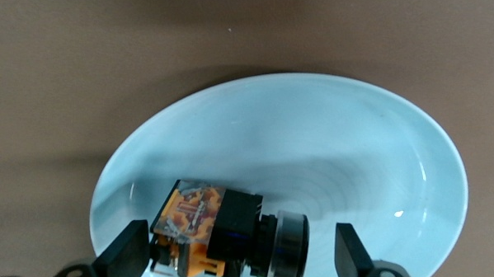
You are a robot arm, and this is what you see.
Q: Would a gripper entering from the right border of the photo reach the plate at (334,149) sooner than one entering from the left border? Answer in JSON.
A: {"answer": "yes"}
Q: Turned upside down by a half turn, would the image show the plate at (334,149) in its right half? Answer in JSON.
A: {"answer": "no"}
